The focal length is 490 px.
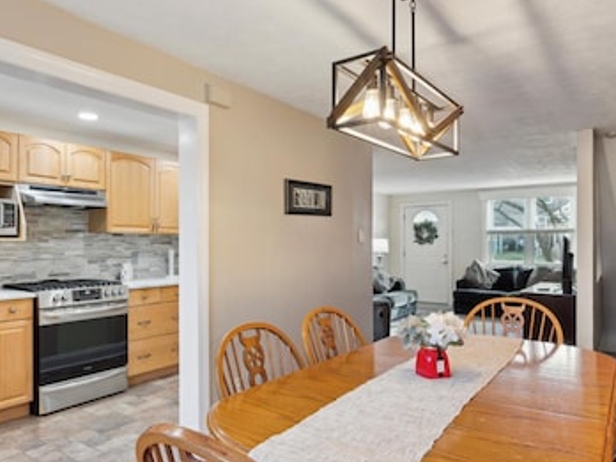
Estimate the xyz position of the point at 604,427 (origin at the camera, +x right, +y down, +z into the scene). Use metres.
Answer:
(0.82, 0.55, 1.42)

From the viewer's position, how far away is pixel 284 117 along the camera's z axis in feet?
11.1

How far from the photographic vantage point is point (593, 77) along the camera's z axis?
121 inches

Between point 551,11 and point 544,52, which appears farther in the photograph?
point 544,52

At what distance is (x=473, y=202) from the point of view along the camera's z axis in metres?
9.53

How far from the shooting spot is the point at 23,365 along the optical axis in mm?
3237

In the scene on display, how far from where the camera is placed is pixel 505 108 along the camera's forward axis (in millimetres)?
3698

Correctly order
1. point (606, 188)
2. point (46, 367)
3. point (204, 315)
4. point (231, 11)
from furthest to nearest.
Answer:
point (606, 188) > point (46, 367) > point (204, 315) > point (231, 11)

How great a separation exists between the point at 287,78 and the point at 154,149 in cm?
246

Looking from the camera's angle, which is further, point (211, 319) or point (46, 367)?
point (46, 367)

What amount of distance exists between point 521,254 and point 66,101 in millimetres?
8211

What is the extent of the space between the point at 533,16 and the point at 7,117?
355 centimetres

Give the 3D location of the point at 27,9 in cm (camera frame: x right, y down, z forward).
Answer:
(-111, -87, 186)

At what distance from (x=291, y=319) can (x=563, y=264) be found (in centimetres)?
581

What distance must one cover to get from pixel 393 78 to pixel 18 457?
9.45 feet

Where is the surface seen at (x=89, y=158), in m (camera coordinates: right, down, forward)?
(-1.86, -0.61, 3.97)

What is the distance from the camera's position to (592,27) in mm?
2357

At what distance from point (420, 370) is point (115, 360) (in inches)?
112

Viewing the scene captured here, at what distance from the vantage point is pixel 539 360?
7.16ft

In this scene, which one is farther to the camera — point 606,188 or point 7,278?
point 606,188

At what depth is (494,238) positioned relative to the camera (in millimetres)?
9395

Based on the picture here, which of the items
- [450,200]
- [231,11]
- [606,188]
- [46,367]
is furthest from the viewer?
[450,200]

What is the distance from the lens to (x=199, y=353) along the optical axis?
260 centimetres
